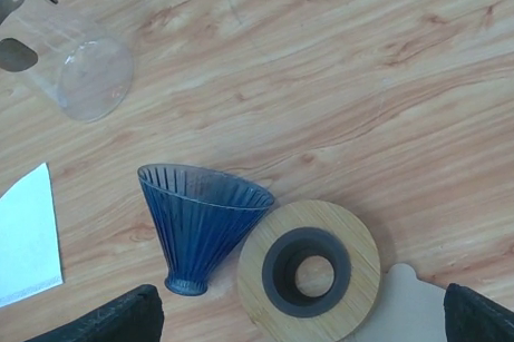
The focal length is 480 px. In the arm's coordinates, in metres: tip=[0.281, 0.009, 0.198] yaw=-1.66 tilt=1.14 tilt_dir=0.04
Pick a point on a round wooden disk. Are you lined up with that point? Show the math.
Round wooden disk: pixel (312, 332)
Going straight down, the gripper lands at: (374, 329)
Error right in the image ≈ -0.036 m
Error up in the image ≈ -0.002 m
Image right, in the arm's axes = (cos(yaw), sin(yaw)) = (cos(-1.66), sin(-1.66)) = (-0.089, -0.996)
Image up, in the arm's axes = (-sin(yaw), cos(yaw)) = (0.996, -0.089)
Move = error right × image right + error up × image up = -0.036 × (-0.089, -0.996) + (-0.002) × (0.996, -0.089) = (0.001, 0.036) m
Goal = tip + move = (0.281, 0.009) + (0.001, 0.036) = (0.282, 0.045) m
Length of the move = √(0.001² + 0.036²) = 0.036 m
Lined up (within 0.02 m)? 0.036 ≥ 0.02, so no
